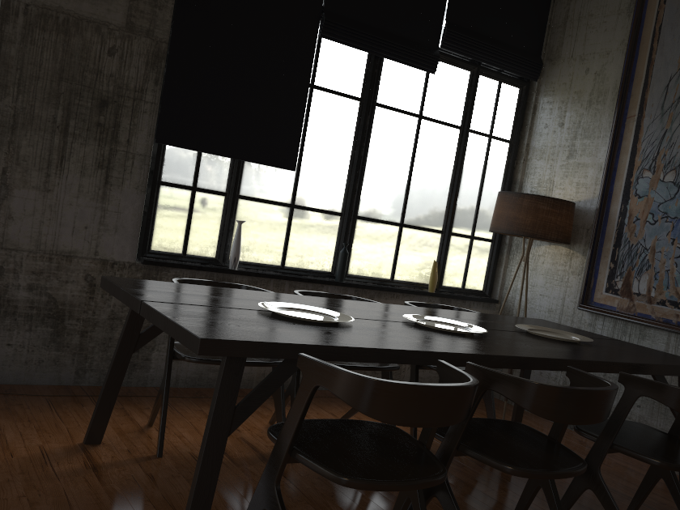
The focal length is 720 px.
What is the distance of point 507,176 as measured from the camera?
7447 mm

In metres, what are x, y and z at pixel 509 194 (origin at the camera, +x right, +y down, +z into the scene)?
(1.54, -0.55, 6.52)

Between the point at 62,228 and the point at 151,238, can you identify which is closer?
the point at 62,228

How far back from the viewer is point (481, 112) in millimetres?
7176

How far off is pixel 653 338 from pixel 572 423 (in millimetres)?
3206

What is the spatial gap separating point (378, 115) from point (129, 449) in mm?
3717

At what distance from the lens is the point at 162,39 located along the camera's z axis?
5.36 meters

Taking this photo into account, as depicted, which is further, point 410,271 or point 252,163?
point 410,271

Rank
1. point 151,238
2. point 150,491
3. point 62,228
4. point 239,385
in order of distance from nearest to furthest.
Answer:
point 239,385, point 150,491, point 62,228, point 151,238

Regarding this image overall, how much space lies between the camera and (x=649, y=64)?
247 inches

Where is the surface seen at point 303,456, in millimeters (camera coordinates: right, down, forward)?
(-148, 807, 2864)

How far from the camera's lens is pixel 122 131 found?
5296mm

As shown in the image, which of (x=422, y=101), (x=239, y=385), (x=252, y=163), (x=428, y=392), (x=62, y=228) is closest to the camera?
(x=428, y=392)

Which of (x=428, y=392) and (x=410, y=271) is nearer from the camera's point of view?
(x=428, y=392)

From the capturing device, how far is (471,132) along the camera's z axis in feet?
23.4

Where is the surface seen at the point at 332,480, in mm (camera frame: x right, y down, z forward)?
(-30, 869, 2751)

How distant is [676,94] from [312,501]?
4.52m

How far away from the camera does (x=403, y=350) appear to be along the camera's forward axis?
10.9ft

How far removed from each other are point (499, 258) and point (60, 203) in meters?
4.41

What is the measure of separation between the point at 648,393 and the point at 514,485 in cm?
135

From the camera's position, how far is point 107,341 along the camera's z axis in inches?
214

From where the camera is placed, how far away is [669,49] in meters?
6.11

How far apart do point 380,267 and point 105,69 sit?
298 centimetres
